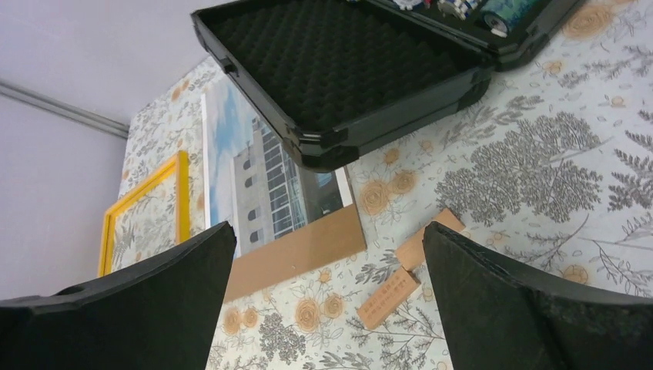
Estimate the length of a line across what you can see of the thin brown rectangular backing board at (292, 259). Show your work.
Physical size ~ 5.9 cm
Edge pixels: (283, 236), (298, 274)
Size in the image = sqrt((298 - 283)**2 + (274 - 236)**2) = 41 px
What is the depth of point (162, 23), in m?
0.685
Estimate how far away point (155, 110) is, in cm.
87.4
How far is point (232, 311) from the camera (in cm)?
50.7
